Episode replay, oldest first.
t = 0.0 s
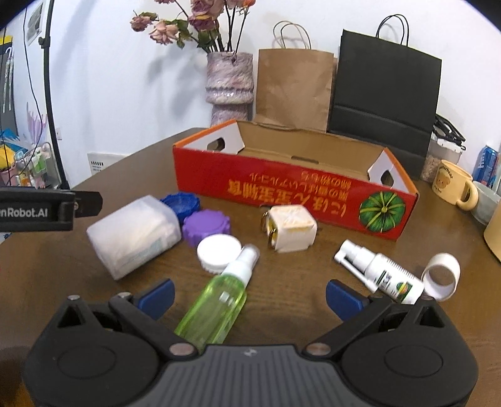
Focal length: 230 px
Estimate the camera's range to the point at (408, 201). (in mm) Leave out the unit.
231
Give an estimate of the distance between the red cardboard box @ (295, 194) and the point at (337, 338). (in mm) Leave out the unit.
235
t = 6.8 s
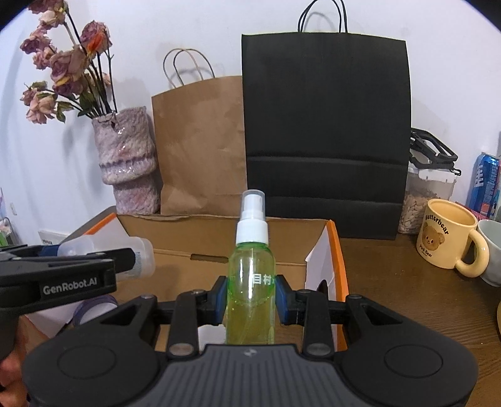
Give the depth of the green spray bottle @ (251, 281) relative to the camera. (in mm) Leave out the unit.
128
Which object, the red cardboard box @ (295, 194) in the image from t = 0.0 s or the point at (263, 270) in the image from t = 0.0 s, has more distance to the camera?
red cardboard box @ (295, 194) in the image from t = 0.0 s
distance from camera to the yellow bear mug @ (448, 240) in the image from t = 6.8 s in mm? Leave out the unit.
243
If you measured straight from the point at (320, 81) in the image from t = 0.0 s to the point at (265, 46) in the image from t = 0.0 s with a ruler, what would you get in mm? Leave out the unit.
207
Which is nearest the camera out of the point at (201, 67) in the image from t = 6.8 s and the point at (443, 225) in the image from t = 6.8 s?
point at (443, 225) in the image from t = 6.8 s
